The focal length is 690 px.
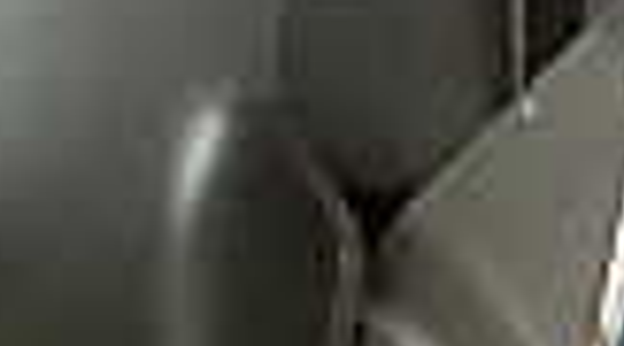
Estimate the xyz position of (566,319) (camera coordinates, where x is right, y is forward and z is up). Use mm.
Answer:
(62, 180, -36)

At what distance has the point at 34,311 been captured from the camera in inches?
7.21

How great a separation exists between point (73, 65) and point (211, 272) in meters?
0.08

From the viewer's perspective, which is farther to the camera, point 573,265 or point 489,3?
point 489,3

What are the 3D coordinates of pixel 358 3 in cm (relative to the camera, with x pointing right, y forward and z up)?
(1.9, 30.8, 7.3)

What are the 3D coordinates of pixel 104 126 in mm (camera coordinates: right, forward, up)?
(-60, 194, 14)

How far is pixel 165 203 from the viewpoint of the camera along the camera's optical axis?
0.21 m

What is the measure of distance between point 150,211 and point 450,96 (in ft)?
0.62

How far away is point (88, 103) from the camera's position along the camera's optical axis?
0.19m

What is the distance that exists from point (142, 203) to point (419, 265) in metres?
0.08

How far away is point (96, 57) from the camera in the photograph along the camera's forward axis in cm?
19.1

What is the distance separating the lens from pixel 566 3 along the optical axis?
0.37 m

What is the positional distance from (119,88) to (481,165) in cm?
10.5

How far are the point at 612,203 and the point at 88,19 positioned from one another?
144 mm

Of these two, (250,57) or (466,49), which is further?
(466,49)

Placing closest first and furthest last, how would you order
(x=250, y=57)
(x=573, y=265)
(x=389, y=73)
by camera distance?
1. (x=573, y=265)
2. (x=250, y=57)
3. (x=389, y=73)

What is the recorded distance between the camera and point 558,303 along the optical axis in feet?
0.60

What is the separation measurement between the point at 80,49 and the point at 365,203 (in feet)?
0.54

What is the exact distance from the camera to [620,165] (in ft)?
0.60

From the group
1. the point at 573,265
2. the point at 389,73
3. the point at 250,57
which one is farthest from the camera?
the point at 389,73

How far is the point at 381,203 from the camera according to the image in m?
0.32

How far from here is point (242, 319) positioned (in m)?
0.21

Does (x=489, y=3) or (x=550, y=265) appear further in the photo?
(x=489, y=3)
